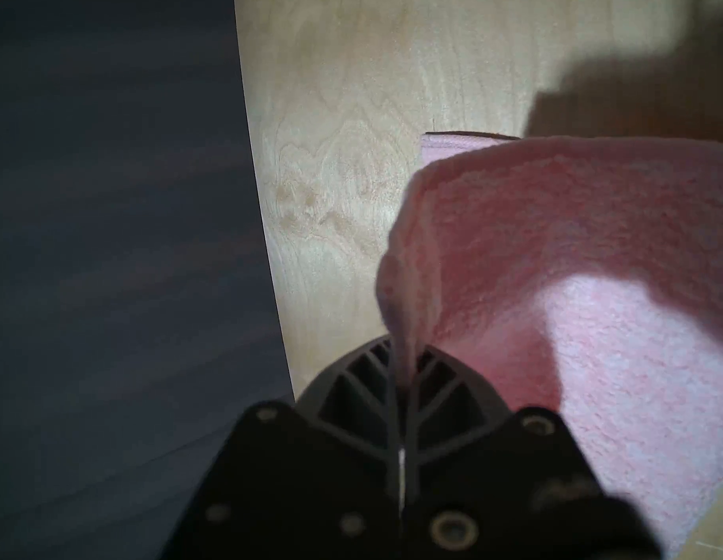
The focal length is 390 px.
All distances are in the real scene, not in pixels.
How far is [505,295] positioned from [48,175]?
0.854 metres

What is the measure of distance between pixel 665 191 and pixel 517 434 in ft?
0.277

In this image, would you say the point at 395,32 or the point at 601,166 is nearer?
the point at 601,166

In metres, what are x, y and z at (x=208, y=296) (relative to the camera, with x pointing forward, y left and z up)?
(0.966, 0.377, -0.044)

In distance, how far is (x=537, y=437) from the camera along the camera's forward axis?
0.070 meters

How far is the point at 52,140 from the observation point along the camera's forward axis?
0.644 metres

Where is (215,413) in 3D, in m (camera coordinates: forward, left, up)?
(1.095, 0.406, -0.373)

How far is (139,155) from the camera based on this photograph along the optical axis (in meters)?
0.753

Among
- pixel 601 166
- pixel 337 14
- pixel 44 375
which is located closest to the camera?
pixel 601 166

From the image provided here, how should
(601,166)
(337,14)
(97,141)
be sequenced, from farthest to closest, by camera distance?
(97,141)
(337,14)
(601,166)

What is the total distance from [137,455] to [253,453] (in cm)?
116.3

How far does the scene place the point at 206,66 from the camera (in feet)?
2.472

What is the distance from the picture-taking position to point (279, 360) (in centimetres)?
116.9

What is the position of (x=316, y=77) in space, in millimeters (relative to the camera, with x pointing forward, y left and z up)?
(247, 33, 136)

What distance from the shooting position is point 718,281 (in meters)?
0.094

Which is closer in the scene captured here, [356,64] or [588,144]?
[588,144]

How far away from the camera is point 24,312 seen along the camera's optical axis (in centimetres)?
72.5

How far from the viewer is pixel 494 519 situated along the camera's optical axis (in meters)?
0.054

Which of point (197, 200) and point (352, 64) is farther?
point (197, 200)

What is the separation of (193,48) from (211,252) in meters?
0.454

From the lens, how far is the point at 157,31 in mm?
670

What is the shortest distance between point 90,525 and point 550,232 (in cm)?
135.0

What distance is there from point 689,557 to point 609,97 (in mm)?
214
